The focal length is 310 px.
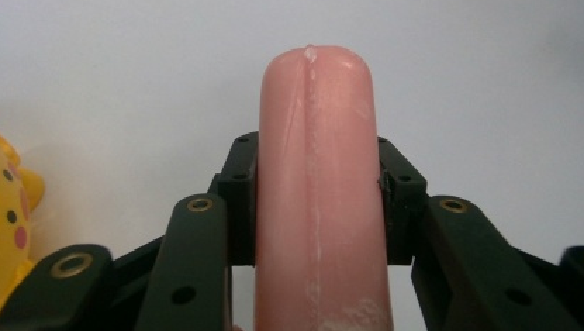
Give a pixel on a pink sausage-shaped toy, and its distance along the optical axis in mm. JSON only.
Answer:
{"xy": [315, 179], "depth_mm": 77}

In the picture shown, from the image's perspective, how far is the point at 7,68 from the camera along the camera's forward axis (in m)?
0.21

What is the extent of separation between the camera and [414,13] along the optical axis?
11.32 inches

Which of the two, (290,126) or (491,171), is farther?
(491,171)

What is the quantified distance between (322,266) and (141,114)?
0.625ft

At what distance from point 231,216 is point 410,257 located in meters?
0.05

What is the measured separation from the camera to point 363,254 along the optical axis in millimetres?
72

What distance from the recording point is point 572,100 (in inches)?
10.44

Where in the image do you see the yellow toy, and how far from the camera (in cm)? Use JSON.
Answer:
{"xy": [9, 228], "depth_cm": 12.6}

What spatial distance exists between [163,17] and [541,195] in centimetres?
32.5

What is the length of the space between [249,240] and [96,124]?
0.18m

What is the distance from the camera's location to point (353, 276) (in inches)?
2.76

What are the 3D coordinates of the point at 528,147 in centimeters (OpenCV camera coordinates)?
(18.6, -1.4, 24.0)

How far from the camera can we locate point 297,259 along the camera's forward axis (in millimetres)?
72

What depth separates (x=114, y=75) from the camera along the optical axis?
0.22 m

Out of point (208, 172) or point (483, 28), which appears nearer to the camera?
point (208, 172)

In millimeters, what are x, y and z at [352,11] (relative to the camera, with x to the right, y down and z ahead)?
(56, -142, 281)

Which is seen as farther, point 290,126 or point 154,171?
point 154,171

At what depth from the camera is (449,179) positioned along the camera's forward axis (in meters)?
0.22
